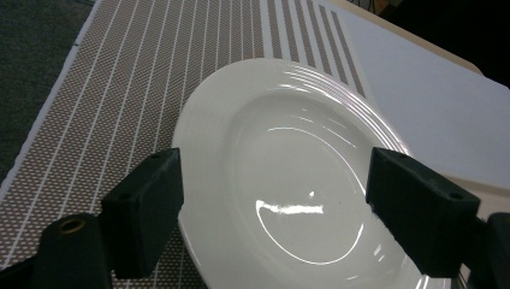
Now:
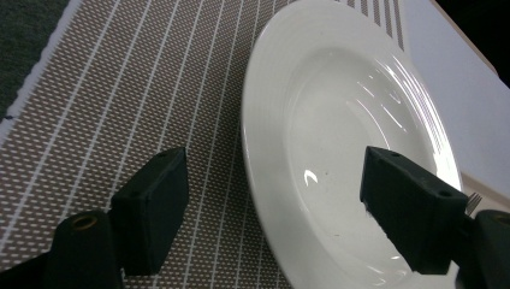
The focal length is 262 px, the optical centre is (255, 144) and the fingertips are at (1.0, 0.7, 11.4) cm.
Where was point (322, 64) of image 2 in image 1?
[261, 107]
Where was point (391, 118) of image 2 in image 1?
[342, 140]
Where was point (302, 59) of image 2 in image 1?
[236, 108]
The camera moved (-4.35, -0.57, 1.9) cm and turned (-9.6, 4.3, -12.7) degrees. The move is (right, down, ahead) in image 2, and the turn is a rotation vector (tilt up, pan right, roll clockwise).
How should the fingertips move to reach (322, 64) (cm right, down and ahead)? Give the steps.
Match in image 1: (261, 107)
Lens distortion: small
Without the rotation = (261, 107) rotated by (9.6, -4.3, 12.7) degrees = (255, 61)
Disparity in x = 255 − 322 = -67 px
Pixels from centre = 255 − 255 = 0 px
Depth = (focal length × move right − pixels from centre × move ahead) ÷ disparity = (262 × (-4.35) − 0 × 1.9) ÷ (-67) = (-1139.7 − 0) ÷ (-67) = -1139.7 ÷ (-67) = 17.0 cm
Right of the camera = (x − centre x) × depth ÷ focal length = (322 − 255) × 17.0 ÷ 262 = 4.3 cm
Down from the camera = (y − centre y) × depth ÷ focal length = (64 − 144) × 17.0 ÷ 262 = -5.2 cm
From the fingertips = (right, down, depth) − fingertips = (4.3, -5.2, 17.0) − (1.0, 0.7, 11.4) = (3.3, -5.9, 5.6) cm
Would closing now pinch that exact spot? no
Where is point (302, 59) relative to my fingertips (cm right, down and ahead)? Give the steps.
Match in image 1: (236, 108)
Lens distortion: small
Without the rotation = (236, 108) rotated by (9.6, -4.3, 12.7) degrees = (229, 56)
Disparity in x = 229 − 302 = -73 px
Pixels from centre = 229 − 255 = -26 px
Depth = (focal length × move right − pixels from centre × move ahead) ÷ disparity = (262 × (-4.35) − (-26) × 1.9) ÷ (-73) = (-1139.7 − (-49.4)) ÷ (-73) = -1090.3 ÷ (-73) = 14.9 cm
Right of the camera = (x − centre x) × depth ÷ focal length = (302 − 255) × 14.9 ÷ 262 = 2.7 cm
Down from the camera = (y − centre y) × depth ÷ focal length = (59 − 144) × 14.9 ÷ 262 = -4.8 cm
From the fingertips = (right, down, depth) − fingertips = (2.7, -4.8, 14.9) − (1.0, 0.7, 11.4) = (1.7, -5.5, 3.5) cm
Would closing now pinch that exact spot? no
